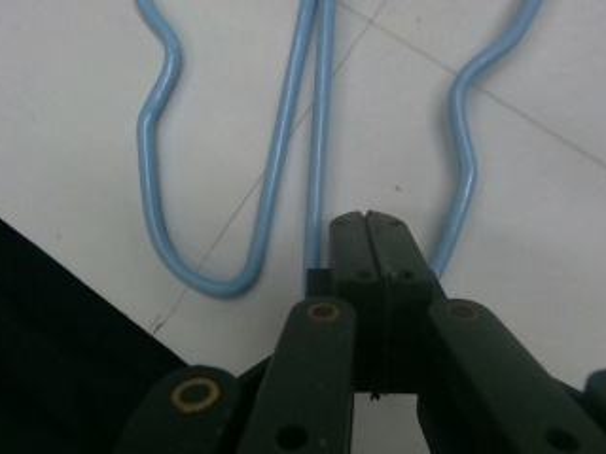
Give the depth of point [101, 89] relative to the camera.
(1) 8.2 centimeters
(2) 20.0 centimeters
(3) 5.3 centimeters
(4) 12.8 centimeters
4
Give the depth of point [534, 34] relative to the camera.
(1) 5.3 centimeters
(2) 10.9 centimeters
2
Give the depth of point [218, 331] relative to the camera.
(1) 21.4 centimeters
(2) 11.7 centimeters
2
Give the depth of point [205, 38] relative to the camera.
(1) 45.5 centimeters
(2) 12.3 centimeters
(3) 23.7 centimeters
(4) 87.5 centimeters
2
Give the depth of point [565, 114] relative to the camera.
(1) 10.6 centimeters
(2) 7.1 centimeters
1
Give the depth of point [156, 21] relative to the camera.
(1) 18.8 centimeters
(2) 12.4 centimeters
2
